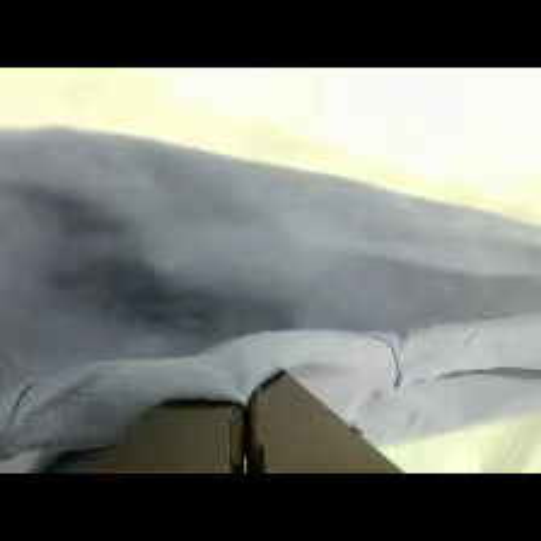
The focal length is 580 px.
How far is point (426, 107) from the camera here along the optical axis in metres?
0.293

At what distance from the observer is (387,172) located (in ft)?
0.946

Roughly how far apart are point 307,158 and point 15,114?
12.4 cm

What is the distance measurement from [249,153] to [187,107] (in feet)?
0.115

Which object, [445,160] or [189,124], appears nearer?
[189,124]

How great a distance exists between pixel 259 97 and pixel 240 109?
1.0 centimetres

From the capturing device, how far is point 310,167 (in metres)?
0.259

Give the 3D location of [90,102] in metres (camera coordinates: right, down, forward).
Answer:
(-0.053, -0.059, 0.192)

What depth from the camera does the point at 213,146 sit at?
226 millimetres

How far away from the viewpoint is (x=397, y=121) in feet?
0.929

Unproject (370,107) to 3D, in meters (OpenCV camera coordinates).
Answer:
(0.055, -0.080, 0.270)

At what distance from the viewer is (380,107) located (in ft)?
0.899

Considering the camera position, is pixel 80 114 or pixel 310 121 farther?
pixel 310 121

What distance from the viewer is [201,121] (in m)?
0.219

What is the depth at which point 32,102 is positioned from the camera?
181 millimetres

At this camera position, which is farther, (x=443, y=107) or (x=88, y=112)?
(x=443, y=107)

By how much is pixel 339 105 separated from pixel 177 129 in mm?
83

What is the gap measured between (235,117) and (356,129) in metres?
0.068

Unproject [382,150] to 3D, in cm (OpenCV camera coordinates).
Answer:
(6.4, -6.3, 28.2)

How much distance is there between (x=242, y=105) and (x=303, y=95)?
1.24 inches

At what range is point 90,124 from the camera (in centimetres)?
19.4
